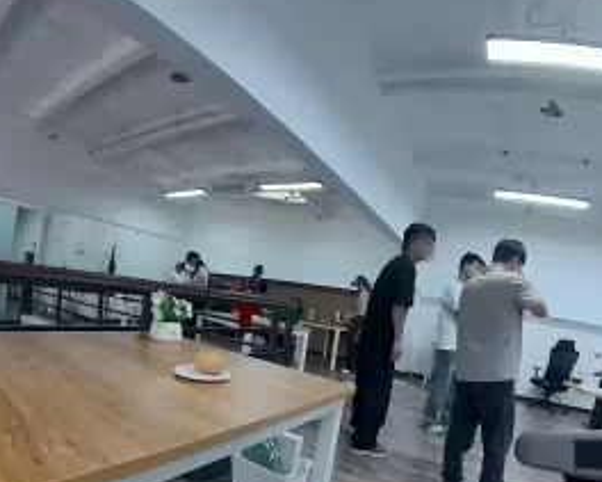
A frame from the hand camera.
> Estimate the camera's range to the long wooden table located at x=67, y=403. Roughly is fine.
~52 centimeters
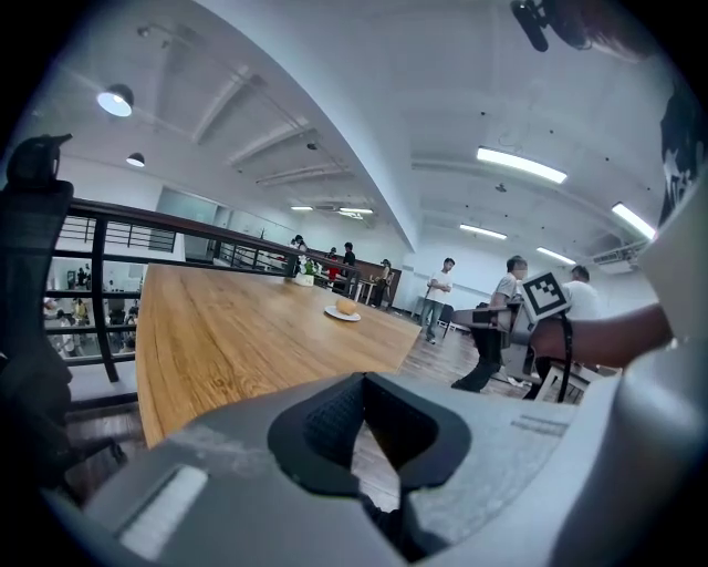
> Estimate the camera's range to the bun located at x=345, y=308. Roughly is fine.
~68 centimeters
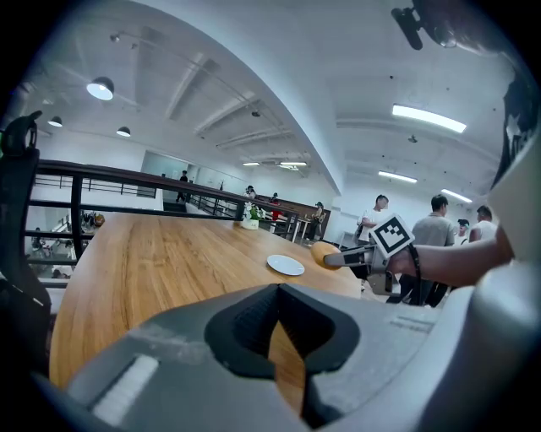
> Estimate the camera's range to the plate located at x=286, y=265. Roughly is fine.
~49 centimeters
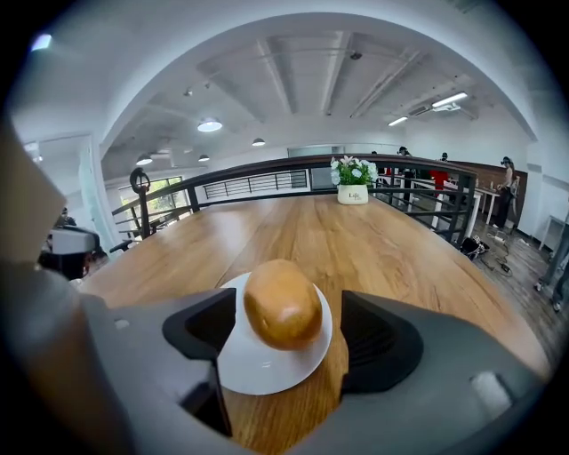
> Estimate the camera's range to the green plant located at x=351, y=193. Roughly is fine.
~49 centimeters
